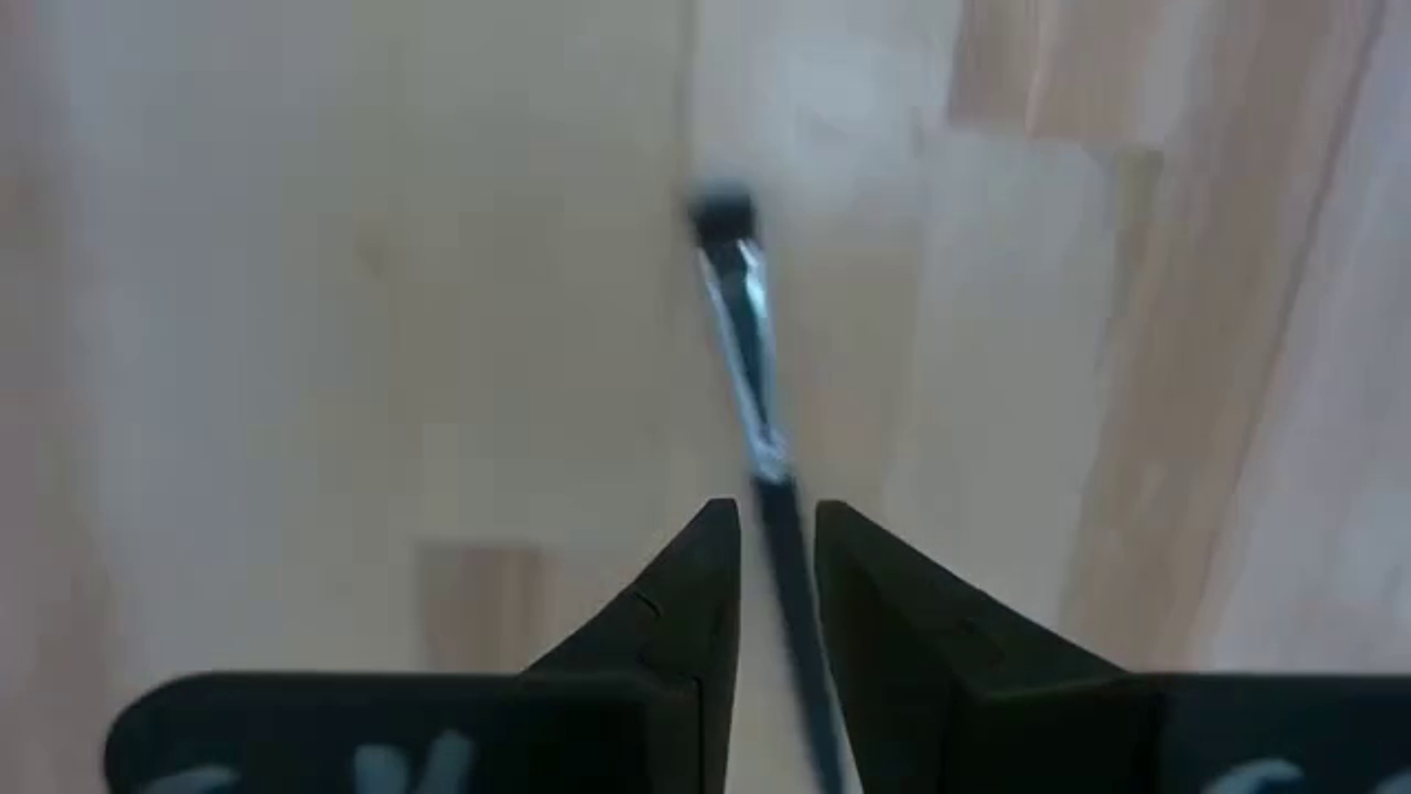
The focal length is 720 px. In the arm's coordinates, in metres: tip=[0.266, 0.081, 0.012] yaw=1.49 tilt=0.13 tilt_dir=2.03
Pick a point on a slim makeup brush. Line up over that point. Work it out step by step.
Slim makeup brush: at (761, 444)
Going straight down, the gripper lands at: (749, 459)
Error right in the picture: about 0.002 m
Error up in the picture: about 0.002 m
Picture right, in the arm's axes = (cos(yaw), sin(yaw)) = (cos(1.49), sin(1.49)) = (0.081, 0.997)
Picture up, in the arm's axes = (-sin(yaw), cos(yaw)) = (-0.997, 0.081)
Move = error right * picture right + error up * picture up = 0.002 * (0.081, 0.997) + 0.002 * (-0.997, 0.081) = (-0.002, 0.002) m
Goal = tip + move = (0.266, 0.081) + (-0.002, 0.002) = (0.264, 0.083) m
Distance to move = sqrt((-0.002)^2 + 0.002^2) = 0.003 m
Lined up already (within 0.02 m)? 0.003 < 0.02, so yes
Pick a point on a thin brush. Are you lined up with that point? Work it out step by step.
Thin brush: at (750, 398)
Going straight down, the gripper lands at: (749, 459)
Error right in the picture: about 0.000 m
Error up in the picture: about 0.011 m
Picture right, in the arm's axes = (cos(yaw), sin(yaw)) = (cos(1.49), sin(1.49)) = (0.081, 0.997)
Picture up, in the arm's axes = (-sin(yaw), cos(yaw)) = (-0.997, 0.081)
Move = error right * picture right + error up * picture up = 0.000 * (0.081, 0.997) + 0.011 * (-0.997, 0.081) = (-0.011, 0.001) m
Goal = tip + move = (0.266, 0.081) + (-0.011, 0.001) = (0.255, 0.082) m
Distance to move = sqrt((-0.011)^2 + 0.001^2) = 0.011 m
Lined up (within 0.02 m)? 0.011 < 0.02, so yes
